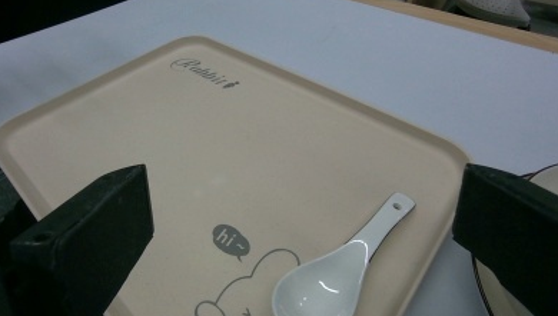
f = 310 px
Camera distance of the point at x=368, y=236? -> 212 mm.
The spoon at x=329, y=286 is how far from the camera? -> 192 mm.
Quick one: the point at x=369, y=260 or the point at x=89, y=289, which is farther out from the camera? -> The point at x=369, y=260.
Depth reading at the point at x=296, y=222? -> 227 mm.
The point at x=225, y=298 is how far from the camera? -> 193 mm.
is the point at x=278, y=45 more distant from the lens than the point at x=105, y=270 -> Yes.
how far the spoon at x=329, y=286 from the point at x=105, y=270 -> 152 mm.
